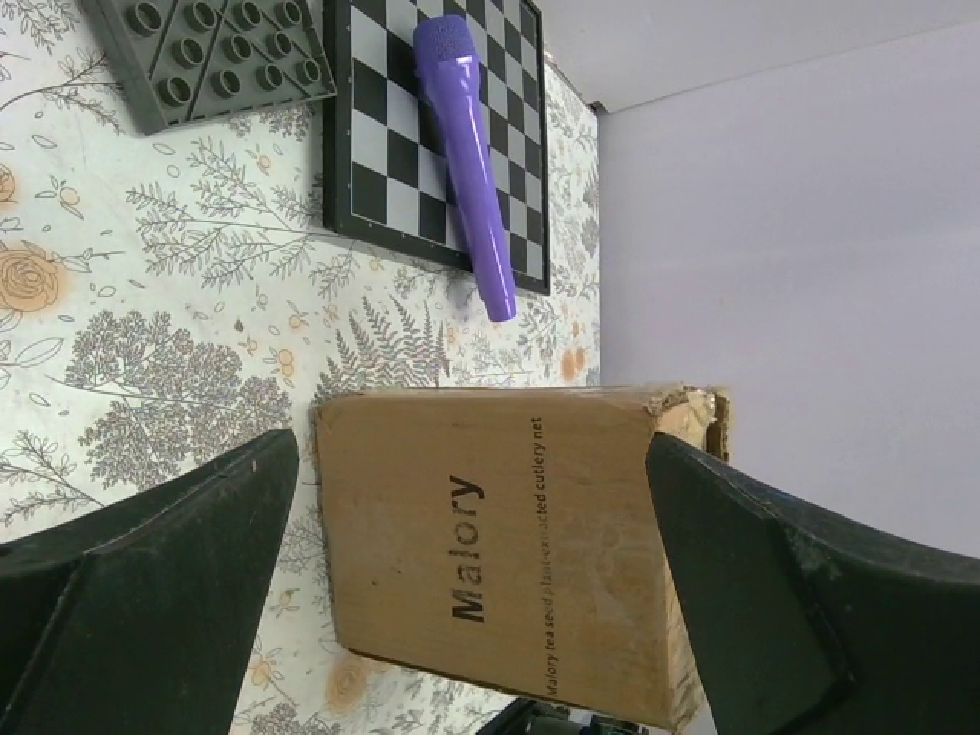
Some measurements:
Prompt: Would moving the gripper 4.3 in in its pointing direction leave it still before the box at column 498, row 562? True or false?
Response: False

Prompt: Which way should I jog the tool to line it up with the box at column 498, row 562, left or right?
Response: Going by the photo, right.

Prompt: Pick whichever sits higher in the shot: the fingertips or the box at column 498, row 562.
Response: In the shot, the fingertips appear higher than the box at column 498, row 562.

